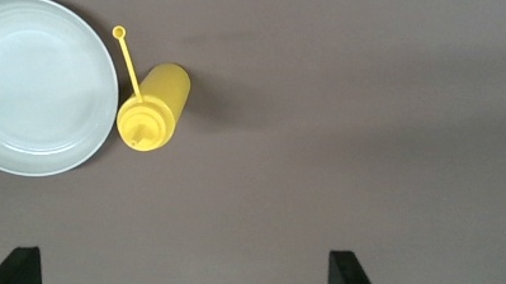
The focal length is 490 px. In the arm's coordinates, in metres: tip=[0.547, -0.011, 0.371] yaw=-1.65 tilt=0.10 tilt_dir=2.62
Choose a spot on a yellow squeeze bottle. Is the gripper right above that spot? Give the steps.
Yellow squeeze bottle: at (149, 116)
Where the gripper would land: (222, 68)
Gap right in the image ≈ -0.054 m
Gap up in the image ≈ -0.012 m
Image right, in the arm's axes = (cos(yaw), sin(yaw)) = (cos(-1.65), sin(-1.65)) = (-0.079, -0.997)
Image up, in the arm's axes = (-sin(yaw), cos(yaw)) = (0.997, -0.079)
Move = gap right × image right + gap up × image up = -0.054 × (-0.079, -0.997) + (-0.012) × (0.997, -0.079) = (-0.008, 0.055) m
Target = tip + move = (0.547, -0.011) + (-0.008, 0.055) = (0.539, 0.044) m
Distance to move = √((-0.008)² + 0.055²) = 0.056 m
Lined up (within 0.02 m)? 0.056 ≥ 0.02, so no
